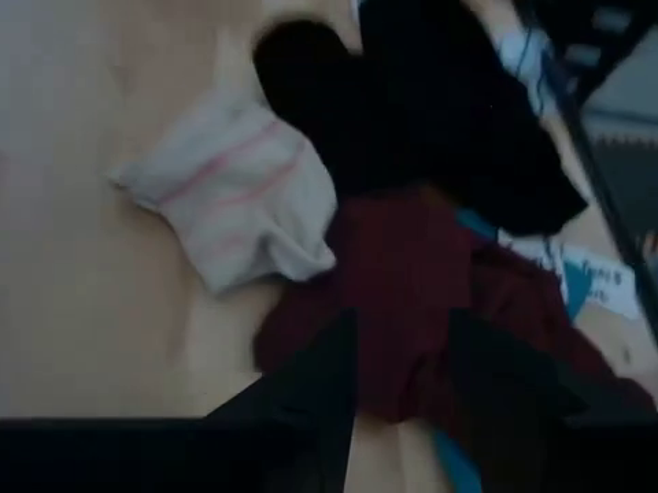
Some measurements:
Along the gripper's pointing direction, the maroon garment at pixel (429,274) lies ahead of the fingertips by 0.079 m.
Centering the tool tip on the maroon garment at pixel (429,274) calls for a sideways translation of 0.018 m to the right.
